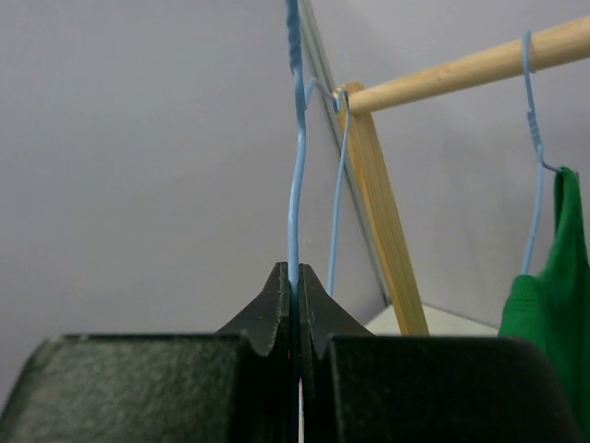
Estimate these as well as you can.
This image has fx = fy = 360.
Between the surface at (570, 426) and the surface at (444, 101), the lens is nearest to the surface at (570, 426).
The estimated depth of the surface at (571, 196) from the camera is 0.36 m.
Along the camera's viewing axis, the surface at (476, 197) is 0.68 m out.
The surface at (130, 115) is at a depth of 0.64 m.
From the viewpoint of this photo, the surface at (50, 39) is 0.57 m away.
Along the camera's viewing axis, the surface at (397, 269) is 0.54 m out.
